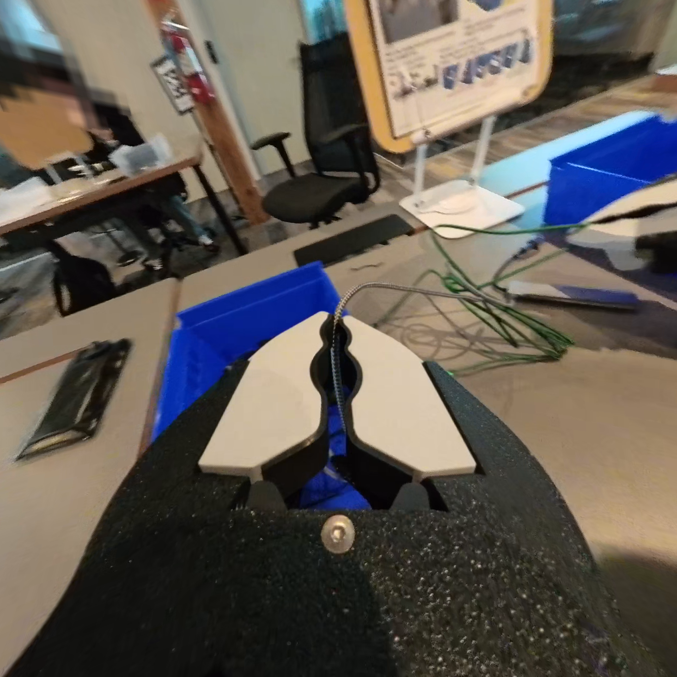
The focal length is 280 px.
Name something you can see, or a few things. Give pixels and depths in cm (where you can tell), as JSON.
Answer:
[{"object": "grey braided cable", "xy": [396, 287]}, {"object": "blue bin", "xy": [252, 311], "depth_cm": 41.3}, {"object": "flat dark hub", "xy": [572, 294], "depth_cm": 37.3}, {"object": "black pouch", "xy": [77, 396], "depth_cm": 43.8}]

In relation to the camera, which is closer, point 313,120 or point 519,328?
point 519,328

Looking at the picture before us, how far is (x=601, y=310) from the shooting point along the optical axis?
360mm

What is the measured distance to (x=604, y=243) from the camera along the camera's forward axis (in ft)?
0.907

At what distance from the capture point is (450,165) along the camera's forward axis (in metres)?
2.444

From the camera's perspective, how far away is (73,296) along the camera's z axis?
194.9 centimetres

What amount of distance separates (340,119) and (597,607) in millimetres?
1830

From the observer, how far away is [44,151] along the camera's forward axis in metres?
1.318

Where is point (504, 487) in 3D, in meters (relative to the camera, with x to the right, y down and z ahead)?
(0.035, 0.031, 0.059)

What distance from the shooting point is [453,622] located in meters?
0.039

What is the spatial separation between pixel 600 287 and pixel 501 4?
452mm

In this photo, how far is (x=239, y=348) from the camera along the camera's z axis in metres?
0.446

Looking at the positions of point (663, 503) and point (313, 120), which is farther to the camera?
point (313, 120)

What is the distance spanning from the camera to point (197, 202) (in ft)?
11.215

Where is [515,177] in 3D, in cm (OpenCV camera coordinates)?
(39.8, -36.3, 63.8)

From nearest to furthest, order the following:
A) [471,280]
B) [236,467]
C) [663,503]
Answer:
[236,467] → [663,503] → [471,280]

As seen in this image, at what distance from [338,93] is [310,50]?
0.267 metres

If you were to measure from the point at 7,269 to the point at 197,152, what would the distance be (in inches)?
148.22
